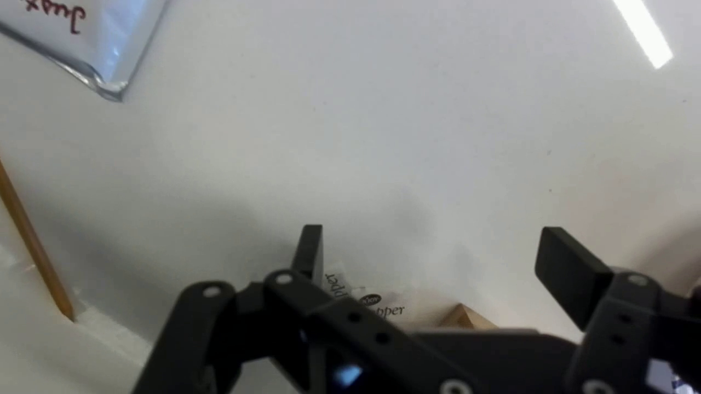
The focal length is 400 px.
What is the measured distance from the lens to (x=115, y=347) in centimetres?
23.2

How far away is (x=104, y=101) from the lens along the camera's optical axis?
182mm

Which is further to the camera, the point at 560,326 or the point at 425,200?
the point at 560,326

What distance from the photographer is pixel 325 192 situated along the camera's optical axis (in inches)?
8.02

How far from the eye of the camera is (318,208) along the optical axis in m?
0.207

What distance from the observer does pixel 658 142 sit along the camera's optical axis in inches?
8.05

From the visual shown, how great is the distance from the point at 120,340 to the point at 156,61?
0.159 meters

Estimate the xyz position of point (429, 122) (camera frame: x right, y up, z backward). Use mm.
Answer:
(37, 37, -193)

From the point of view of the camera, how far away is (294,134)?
0.629 ft

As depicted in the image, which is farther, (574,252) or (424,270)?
(424,270)

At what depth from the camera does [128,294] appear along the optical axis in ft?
0.722

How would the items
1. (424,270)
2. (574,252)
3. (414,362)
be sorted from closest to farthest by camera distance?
(414,362)
(574,252)
(424,270)

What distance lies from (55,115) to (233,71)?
84 millimetres

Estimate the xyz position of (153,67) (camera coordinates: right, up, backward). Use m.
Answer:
(-0.088, 0.058, -0.178)

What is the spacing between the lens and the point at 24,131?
7.29 inches

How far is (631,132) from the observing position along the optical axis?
7.94 inches

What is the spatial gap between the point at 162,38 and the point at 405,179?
5.02 inches

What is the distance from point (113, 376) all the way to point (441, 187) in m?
0.221

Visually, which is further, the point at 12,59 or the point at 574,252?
the point at 12,59

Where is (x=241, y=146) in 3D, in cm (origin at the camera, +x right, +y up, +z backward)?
(-5.4, 2.5, -19.3)

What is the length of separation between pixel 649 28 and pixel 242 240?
0.219m

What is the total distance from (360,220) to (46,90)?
0.156 metres

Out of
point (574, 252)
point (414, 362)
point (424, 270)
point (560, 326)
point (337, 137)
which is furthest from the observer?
point (560, 326)
